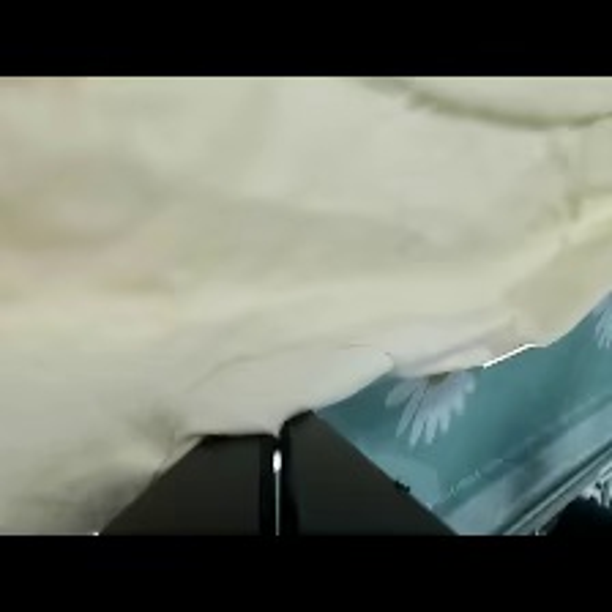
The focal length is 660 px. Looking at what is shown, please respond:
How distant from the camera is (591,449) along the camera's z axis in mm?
713

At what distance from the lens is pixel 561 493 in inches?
26.27

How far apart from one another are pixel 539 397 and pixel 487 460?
8.9 centimetres

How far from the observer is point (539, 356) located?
571 mm

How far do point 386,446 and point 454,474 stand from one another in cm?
10.6

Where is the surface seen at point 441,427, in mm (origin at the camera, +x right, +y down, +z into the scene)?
(114, 82, 481)

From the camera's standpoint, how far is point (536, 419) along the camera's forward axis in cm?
59.8

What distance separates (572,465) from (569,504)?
0.042 meters

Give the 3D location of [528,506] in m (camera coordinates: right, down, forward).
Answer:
(0.233, 0.182, 0.628)

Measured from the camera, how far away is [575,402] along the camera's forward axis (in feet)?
2.142

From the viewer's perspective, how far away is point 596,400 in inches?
27.32

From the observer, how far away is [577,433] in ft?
2.223

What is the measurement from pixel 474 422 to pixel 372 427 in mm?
132

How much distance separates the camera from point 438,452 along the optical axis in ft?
1.598

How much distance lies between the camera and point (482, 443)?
1.748 ft

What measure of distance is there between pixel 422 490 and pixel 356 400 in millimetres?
124

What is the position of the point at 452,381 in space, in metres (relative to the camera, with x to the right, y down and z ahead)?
(0.121, 0.047, 0.476)

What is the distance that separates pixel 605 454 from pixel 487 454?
27.3 cm
